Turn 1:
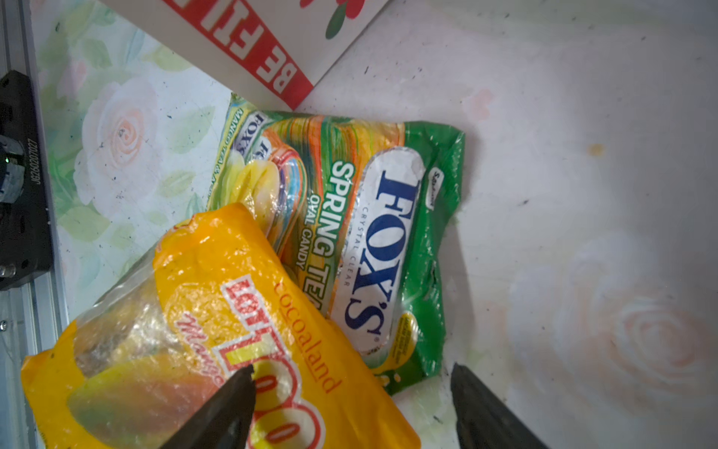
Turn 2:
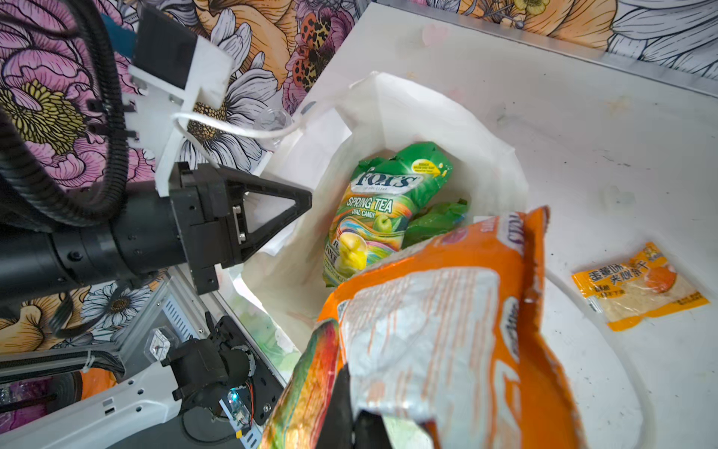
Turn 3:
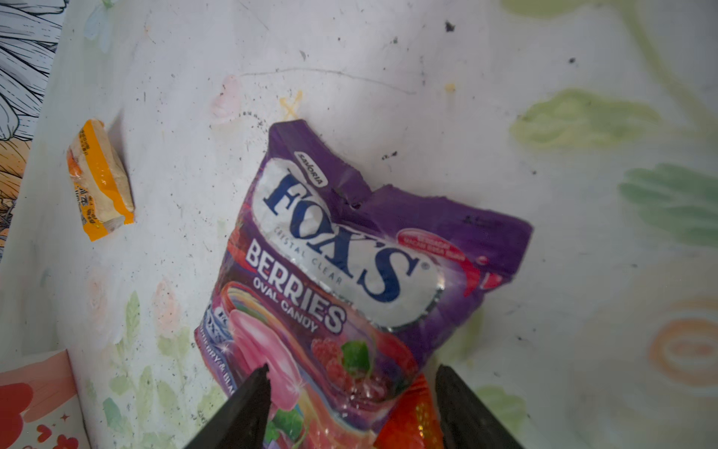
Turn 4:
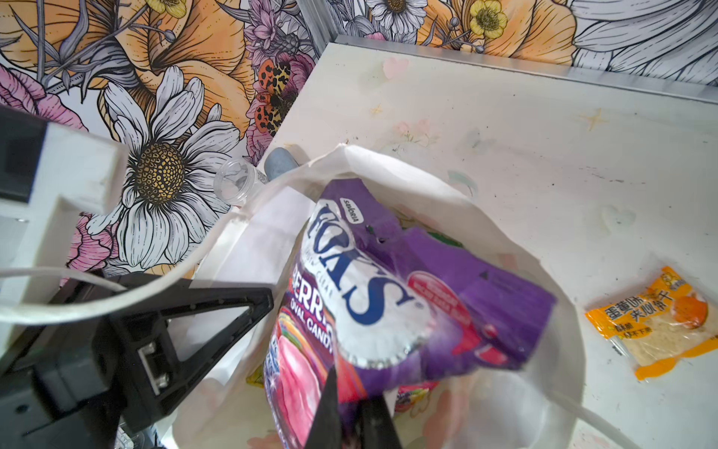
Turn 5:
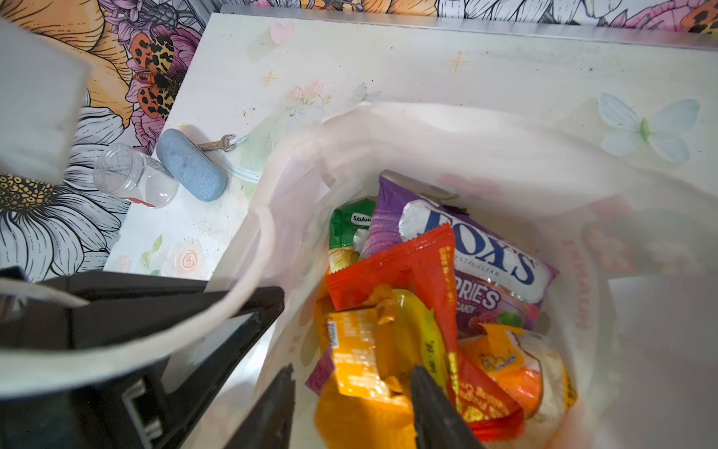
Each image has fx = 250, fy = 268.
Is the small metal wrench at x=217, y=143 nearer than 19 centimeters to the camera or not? no
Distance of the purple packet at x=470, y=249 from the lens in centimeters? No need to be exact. 15
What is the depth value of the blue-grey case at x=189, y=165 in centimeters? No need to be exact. 43
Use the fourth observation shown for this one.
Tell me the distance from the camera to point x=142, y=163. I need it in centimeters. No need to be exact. 43
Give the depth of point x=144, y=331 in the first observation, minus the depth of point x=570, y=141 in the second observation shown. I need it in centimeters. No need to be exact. -28
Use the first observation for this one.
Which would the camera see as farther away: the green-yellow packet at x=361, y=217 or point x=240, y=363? green-yellow packet at x=361, y=217
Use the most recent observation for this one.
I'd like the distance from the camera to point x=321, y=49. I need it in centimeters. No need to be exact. 45
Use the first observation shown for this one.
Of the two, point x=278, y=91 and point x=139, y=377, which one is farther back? point x=278, y=91
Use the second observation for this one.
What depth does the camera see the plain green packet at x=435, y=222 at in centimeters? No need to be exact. 22
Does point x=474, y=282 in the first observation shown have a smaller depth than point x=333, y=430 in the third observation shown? no
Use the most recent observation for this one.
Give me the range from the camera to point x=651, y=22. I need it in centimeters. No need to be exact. 35
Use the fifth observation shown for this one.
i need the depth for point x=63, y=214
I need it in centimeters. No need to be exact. 44
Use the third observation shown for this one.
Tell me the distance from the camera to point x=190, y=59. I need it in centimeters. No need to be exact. 21
